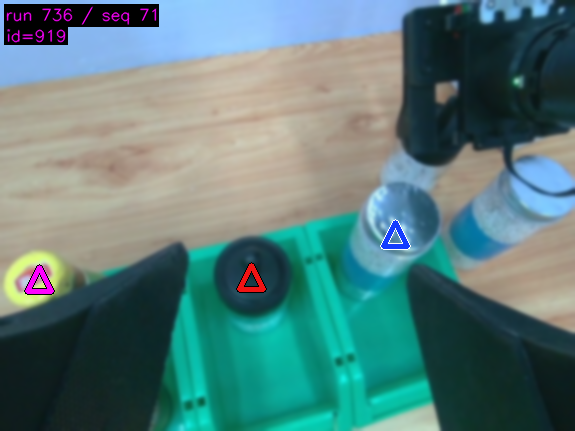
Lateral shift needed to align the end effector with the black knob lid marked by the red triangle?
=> 3.5 cm to the left.
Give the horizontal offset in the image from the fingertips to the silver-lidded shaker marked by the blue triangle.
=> 6.9 cm to the right.
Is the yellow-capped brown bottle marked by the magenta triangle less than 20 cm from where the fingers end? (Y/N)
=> Y.
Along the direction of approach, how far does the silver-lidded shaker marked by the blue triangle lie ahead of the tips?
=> 9.0 cm.
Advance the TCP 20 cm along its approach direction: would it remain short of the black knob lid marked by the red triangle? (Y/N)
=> N.
